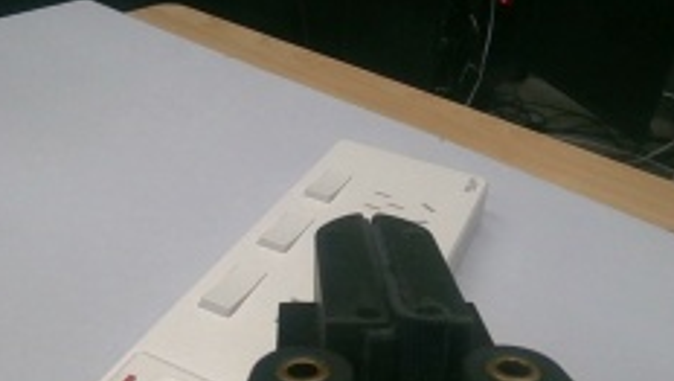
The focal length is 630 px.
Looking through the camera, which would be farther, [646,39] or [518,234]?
[646,39]

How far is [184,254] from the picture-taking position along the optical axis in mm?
301

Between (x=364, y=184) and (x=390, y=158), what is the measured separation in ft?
0.109

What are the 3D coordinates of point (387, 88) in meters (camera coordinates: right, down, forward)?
(0.042, -0.085, 0.545)

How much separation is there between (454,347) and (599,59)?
6.710 ft

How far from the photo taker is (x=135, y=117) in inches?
16.46

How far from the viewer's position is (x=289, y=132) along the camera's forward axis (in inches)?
16.42

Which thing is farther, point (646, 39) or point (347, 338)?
point (646, 39)

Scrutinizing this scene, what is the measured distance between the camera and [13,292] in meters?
0.268

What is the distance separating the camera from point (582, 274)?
0.316 meters

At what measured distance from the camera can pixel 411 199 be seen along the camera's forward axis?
31.5 cm

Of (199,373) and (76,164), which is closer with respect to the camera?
(199,373)

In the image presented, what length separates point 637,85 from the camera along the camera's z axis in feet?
5.976

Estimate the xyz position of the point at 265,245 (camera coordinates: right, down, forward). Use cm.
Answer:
(-3.1, 2.4, 27.1)

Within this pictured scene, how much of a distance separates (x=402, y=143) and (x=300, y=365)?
0.351 meters

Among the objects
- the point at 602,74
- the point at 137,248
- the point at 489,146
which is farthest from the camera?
the point at 602,74

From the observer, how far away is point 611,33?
1.870m

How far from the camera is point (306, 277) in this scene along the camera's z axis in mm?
256

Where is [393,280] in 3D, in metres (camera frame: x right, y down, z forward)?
(0.008, 0.012, 0.087)

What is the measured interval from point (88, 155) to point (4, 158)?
0.156 feet

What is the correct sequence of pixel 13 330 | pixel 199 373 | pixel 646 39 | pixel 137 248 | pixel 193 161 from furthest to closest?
pixel 646 39
pixel 193 161
pixel 137 248
pixel 13 330
pixel 199 373

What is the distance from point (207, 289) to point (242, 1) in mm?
1463

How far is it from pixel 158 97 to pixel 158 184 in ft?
0.388
